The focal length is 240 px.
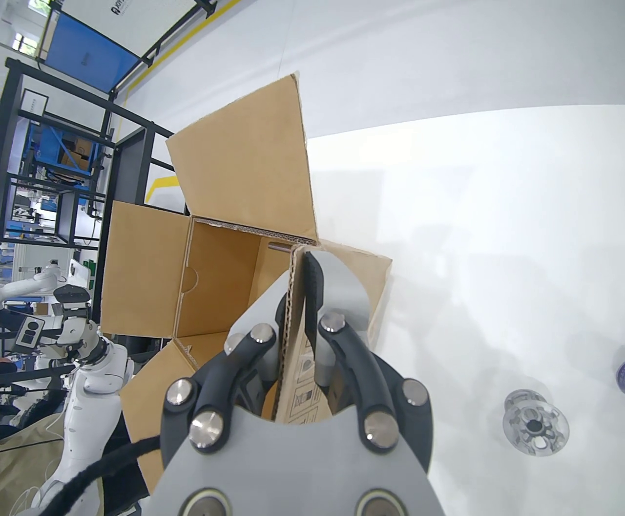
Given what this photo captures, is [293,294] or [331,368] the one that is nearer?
[331,368]

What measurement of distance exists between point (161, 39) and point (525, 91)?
3.306m

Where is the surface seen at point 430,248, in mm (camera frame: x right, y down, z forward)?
(190, -17, 329)

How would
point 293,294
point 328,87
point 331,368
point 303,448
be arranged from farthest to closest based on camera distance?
1. point 328,87
2. point 293,294
3. point 331,368
4. point 303,448

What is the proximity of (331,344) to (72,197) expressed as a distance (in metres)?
2.087

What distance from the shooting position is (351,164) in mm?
411

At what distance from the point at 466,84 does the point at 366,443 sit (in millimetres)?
1266

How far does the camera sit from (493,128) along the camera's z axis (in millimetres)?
288

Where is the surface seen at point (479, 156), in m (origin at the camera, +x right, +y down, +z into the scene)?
(0.247, -0.142, 0.297)

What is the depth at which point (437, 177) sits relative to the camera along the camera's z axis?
328 millimetres

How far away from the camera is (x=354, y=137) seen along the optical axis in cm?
41.2

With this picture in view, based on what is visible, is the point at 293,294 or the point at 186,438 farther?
the point at 293,294

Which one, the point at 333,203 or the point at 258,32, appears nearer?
the point at 333,203

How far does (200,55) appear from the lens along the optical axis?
202.4 centimetres

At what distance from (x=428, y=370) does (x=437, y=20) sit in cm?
142.6

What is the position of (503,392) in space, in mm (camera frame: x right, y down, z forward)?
(253, 160, 268)

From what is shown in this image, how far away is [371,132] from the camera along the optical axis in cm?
39.2

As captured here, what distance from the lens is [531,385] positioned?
0.825 ft

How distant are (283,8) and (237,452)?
230.7cm

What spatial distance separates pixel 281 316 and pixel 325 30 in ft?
5.959

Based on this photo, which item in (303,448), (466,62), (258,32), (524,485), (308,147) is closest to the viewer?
(303,448)

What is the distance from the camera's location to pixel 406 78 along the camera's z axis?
0.980 m

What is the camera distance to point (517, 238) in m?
0.270
